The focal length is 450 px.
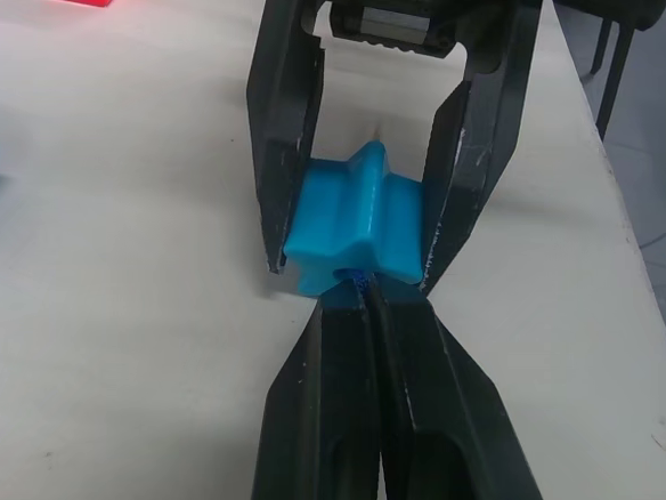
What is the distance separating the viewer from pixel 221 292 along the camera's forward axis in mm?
121

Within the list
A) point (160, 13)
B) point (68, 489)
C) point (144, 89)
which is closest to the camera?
point (68, 489)

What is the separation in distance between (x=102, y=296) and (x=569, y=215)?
6.04 inches

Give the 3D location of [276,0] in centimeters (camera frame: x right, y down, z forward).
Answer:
(-1.3, -5.9, 10.5)

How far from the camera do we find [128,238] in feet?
0.421

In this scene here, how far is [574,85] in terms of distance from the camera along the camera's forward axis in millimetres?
215

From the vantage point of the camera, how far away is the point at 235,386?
0.107m

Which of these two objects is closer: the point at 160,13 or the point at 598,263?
the point at 598,263

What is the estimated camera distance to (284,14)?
104 mm

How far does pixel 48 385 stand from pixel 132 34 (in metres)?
0.156

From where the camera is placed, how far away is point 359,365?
0.218ft

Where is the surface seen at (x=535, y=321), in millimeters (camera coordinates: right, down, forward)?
(58, 21, 130)

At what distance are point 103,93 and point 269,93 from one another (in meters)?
0.099

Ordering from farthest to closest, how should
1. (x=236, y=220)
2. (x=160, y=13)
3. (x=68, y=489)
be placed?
(x=160, y=13)
(x=236, y=220)
(x=68, y=489)

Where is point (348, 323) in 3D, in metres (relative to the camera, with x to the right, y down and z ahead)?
(0.003, 0.012, 0.074)

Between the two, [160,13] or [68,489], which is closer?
[68,489]

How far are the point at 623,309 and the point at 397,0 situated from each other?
0.113 metres

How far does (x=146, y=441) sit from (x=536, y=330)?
4.15 inches

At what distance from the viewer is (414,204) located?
0.113 meters

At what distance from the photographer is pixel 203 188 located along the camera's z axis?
0.469ft

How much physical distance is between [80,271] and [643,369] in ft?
0.522

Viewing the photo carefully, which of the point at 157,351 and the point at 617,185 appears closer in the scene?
the point at 157,351

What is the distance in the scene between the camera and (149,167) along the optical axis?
14.6 cm
